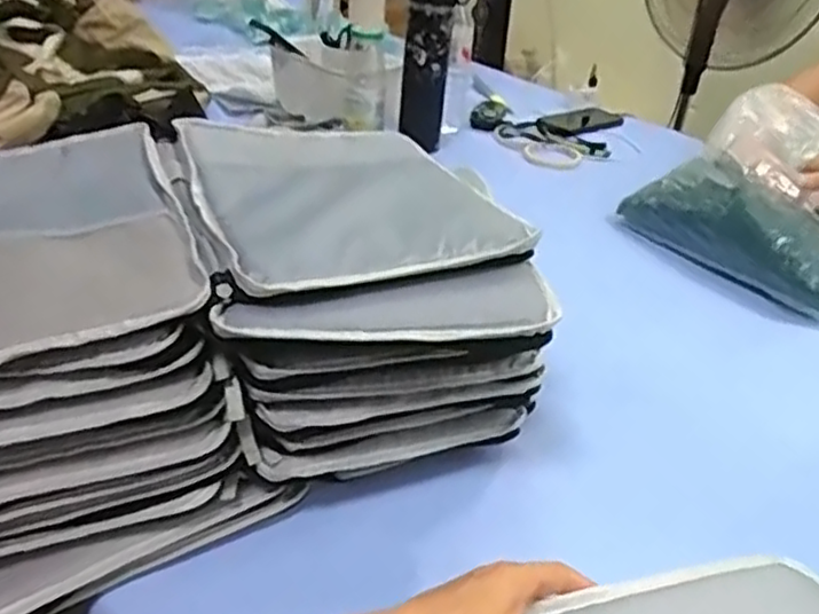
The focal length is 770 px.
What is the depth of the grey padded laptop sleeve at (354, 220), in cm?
60.4
